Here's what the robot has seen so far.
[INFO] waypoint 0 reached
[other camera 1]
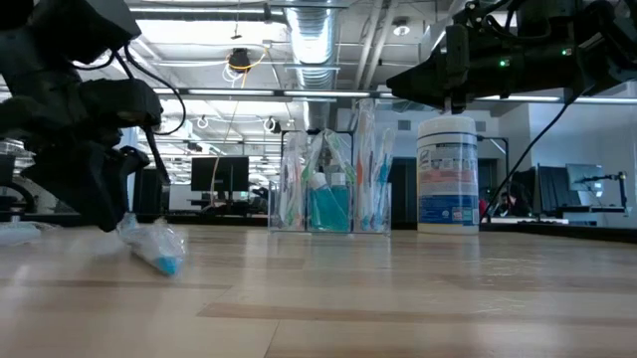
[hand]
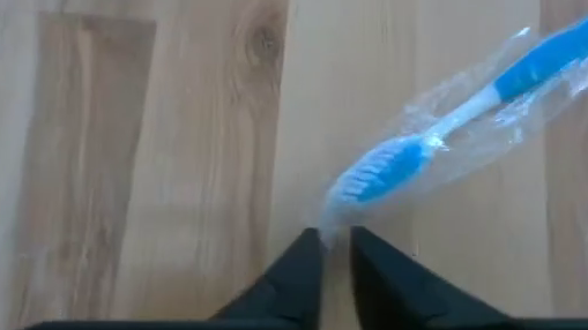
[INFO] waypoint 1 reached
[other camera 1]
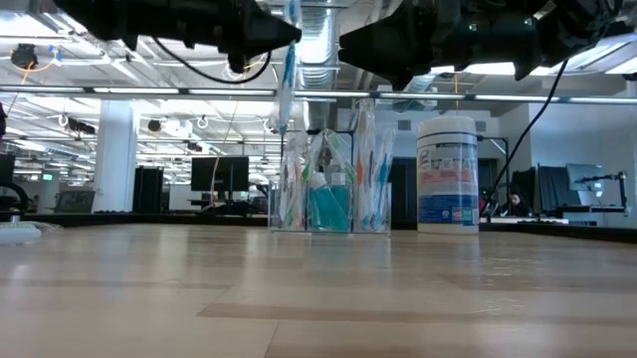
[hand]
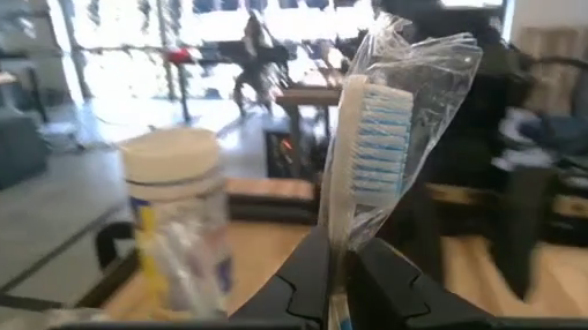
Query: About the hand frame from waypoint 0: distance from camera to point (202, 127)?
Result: 0.123 m
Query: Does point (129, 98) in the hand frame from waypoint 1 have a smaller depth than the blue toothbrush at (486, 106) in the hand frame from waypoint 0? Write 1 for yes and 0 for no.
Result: 0
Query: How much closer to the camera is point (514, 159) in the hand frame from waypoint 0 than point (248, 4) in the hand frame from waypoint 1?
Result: 4.107 m
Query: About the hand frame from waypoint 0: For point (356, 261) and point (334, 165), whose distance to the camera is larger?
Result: point (334, 165)
